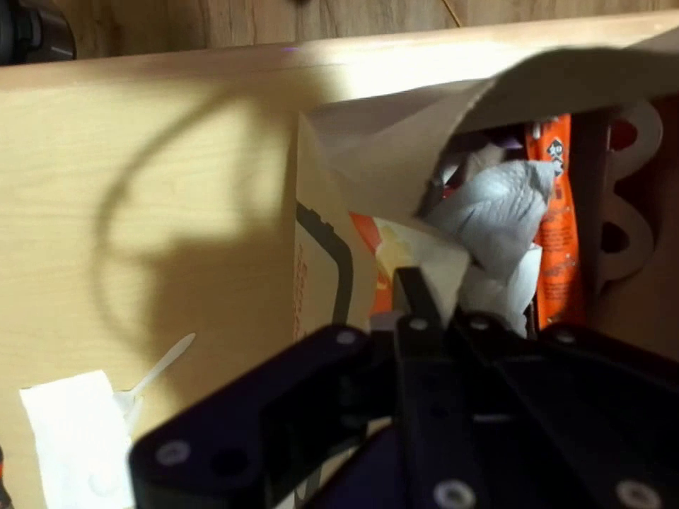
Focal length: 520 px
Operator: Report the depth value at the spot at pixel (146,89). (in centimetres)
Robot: The spot at pixel (146,89) has a depth from the camera of 49.6 centimetres.
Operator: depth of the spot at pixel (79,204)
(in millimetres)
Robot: Along the camera's viewing axis, the spot at pixel (79,204) is 522 millimetres out.
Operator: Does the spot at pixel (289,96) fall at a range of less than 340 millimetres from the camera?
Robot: No
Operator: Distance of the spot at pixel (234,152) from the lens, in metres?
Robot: From the viewpoint of this photo, the spot at pixel (234,152) is 0.506 metres away.
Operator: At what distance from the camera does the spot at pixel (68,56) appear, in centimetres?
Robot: The distance between the lens and the spot at pixel (68,56) is 119.3 centimetres.
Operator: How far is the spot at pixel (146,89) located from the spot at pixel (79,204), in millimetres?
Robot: The distance of the spot at pixel (146,89) from the spot at pixel (79,204) is about 136 millimetres.
